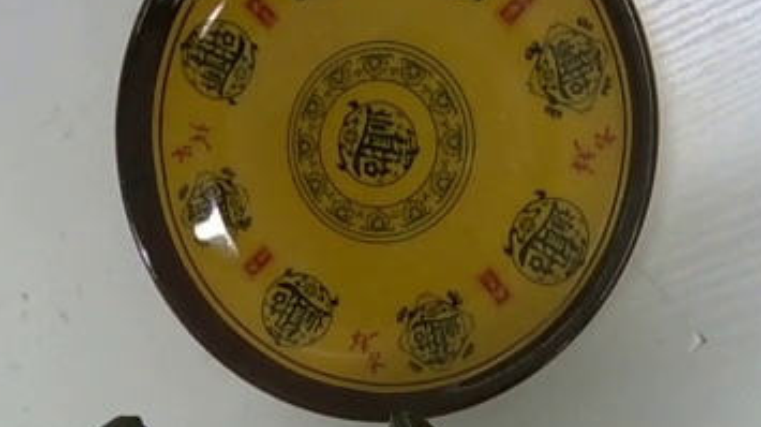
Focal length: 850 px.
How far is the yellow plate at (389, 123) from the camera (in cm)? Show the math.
Actual size ≈ 14.8 cm
Edge pixels: (118, 127), (654, 127)
Size in pixels = 654 - 118 = 536 px
Depth = focal length · actual size / size in pixels = 850 · 14.8 / 536 = 23.5 cm
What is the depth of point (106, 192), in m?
0.283
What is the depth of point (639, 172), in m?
0.204
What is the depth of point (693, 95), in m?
0.206
